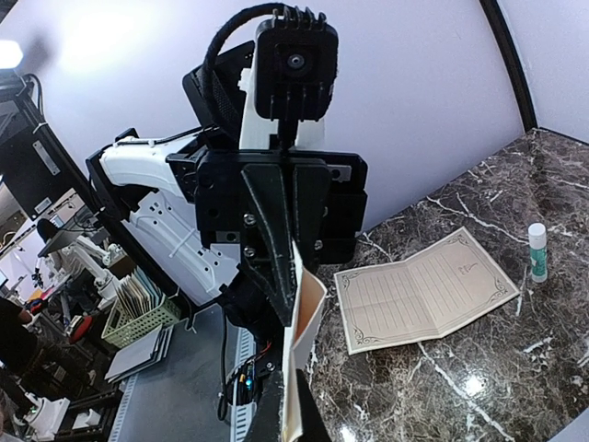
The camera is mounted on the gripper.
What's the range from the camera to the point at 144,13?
Roughly 488 mm
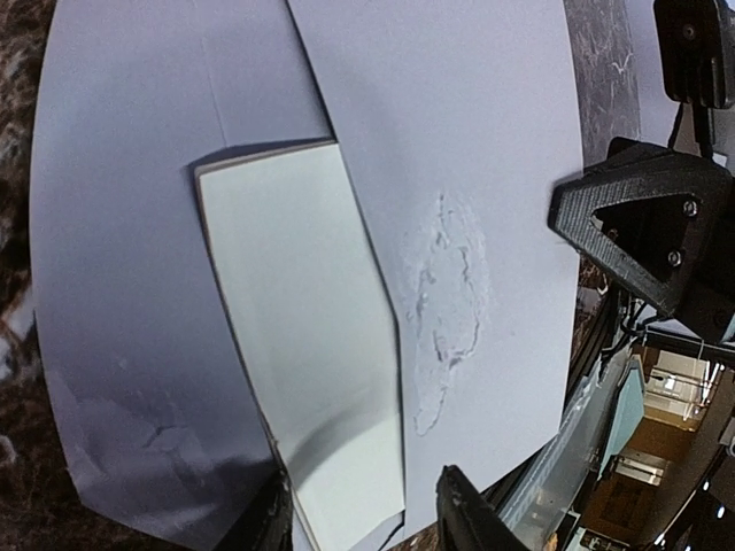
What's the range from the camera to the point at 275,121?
Roughly 74 mm
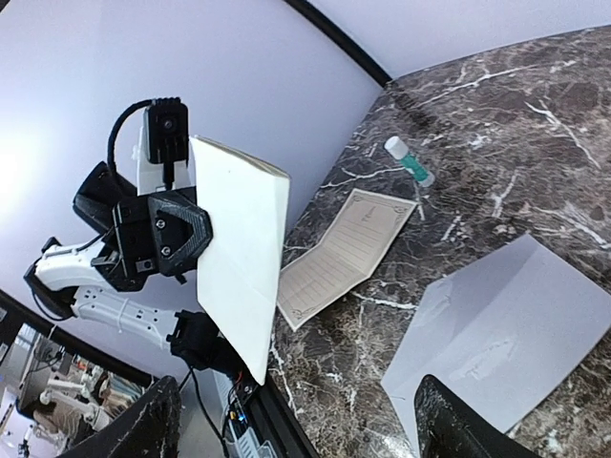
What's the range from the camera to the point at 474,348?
Roughly 262 mm
